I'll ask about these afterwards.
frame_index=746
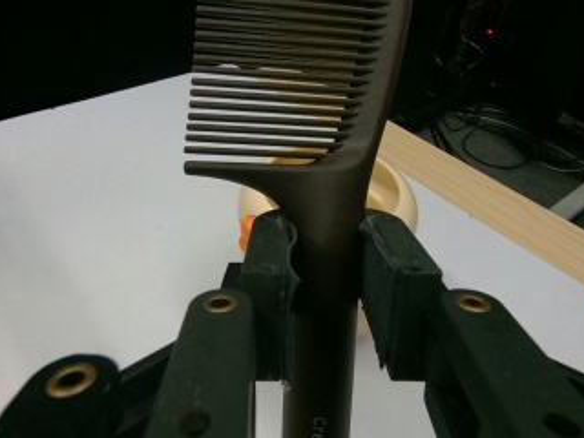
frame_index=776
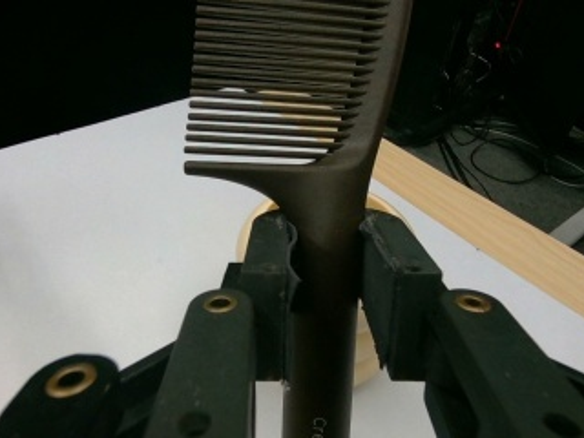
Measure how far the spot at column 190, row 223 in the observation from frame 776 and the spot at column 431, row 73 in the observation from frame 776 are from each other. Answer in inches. Roughly 56.4in in a straight line.
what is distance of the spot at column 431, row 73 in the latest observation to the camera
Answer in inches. Its depth is about 59.8in.
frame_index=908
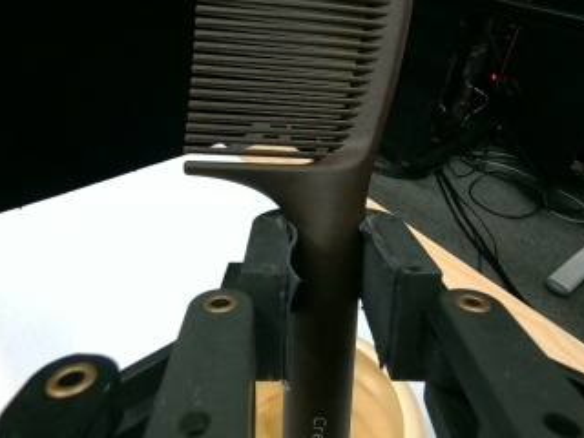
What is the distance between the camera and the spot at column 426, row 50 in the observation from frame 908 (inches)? I'd say 56.6in.
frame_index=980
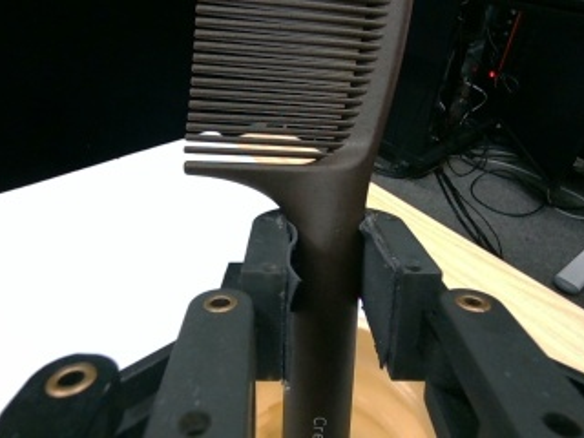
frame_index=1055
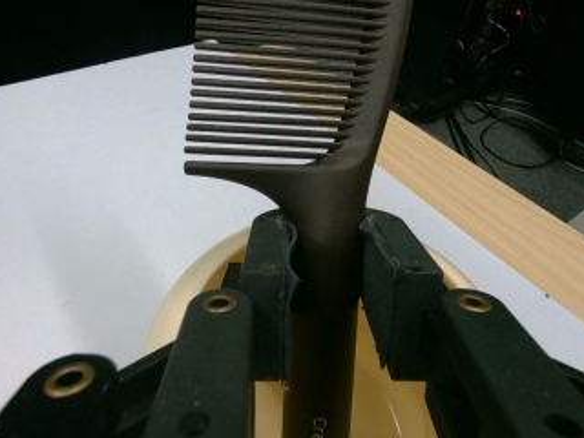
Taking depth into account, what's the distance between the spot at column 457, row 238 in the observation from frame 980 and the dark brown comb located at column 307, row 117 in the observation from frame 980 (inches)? Estimated: 12.9in.
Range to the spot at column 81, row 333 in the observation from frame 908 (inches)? 12.2in from the camera.
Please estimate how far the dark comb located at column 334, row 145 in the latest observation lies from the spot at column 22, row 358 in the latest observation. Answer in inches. Best guess: 7.5in.
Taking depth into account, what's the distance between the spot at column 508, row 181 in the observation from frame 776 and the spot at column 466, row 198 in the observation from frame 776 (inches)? My estimate is 49.1in.
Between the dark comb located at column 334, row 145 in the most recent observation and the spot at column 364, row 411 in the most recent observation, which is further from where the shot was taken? The spot at column 364, row 411 in the most recent observation is deeper.
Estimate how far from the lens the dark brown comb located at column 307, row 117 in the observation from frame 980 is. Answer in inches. Looks like 3.7in.
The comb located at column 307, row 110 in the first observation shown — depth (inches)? 3.3in, roughly.
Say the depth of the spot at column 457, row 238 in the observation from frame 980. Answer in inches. The camera is 14.9in from the spot at column 457, row 238 in the observation from frame 980.
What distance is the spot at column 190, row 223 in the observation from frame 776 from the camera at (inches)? Its depth is about 14.3in.
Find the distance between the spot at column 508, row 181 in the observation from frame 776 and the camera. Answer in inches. Close to 59.2in.
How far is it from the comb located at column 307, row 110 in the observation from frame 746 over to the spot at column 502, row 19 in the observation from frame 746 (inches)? About 77.5in.
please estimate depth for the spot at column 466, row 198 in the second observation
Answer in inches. Depth: 17.0in.
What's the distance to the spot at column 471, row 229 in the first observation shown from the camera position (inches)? 13.6in, roughly.
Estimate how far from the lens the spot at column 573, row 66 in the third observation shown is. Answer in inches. Somewhere near 51.1in.
